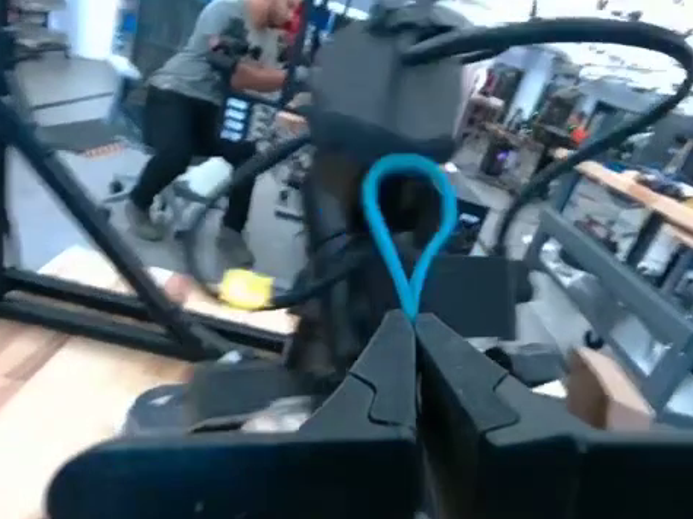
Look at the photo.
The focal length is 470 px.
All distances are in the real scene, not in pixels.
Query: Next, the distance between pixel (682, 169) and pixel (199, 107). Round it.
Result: roughly 3.25 metres
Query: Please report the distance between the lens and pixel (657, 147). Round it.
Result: roughly 3.23 metres
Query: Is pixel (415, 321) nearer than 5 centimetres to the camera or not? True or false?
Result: false
